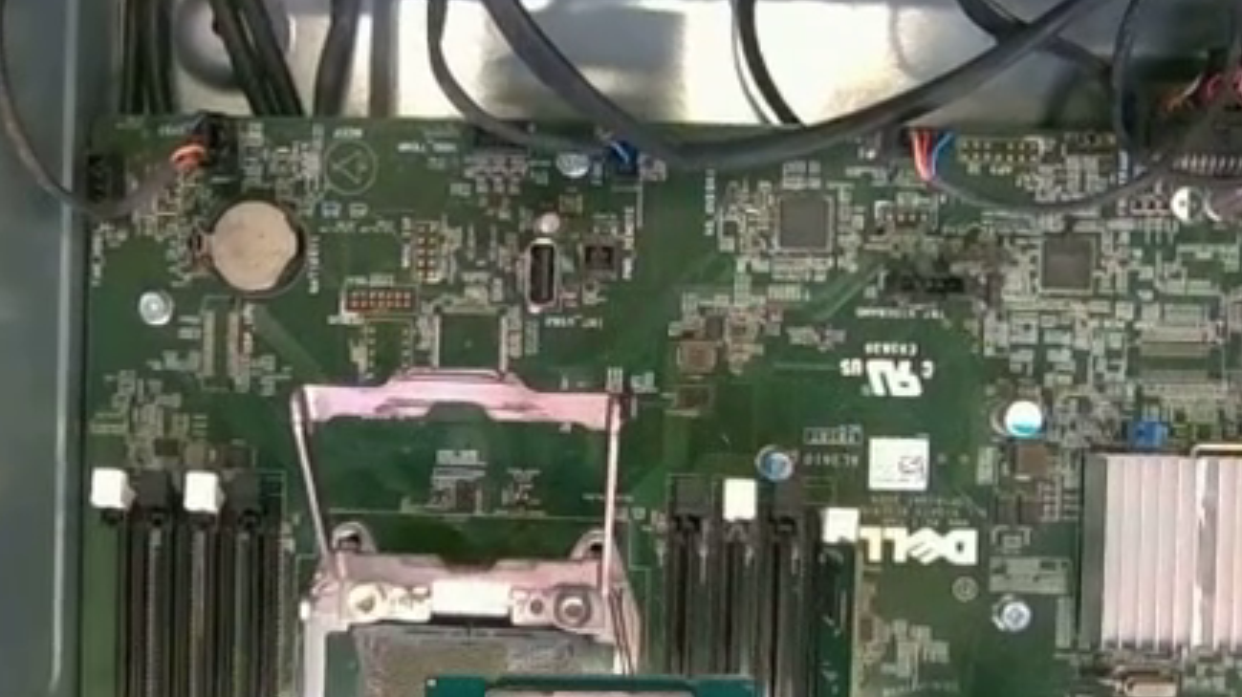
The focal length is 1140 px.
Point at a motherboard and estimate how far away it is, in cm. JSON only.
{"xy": [1051, 511], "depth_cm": 25.3}
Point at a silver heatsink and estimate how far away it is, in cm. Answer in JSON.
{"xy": [1197, 540], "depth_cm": 24.2}
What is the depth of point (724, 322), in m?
0.256
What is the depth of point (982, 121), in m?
0.262
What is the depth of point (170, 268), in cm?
26.2
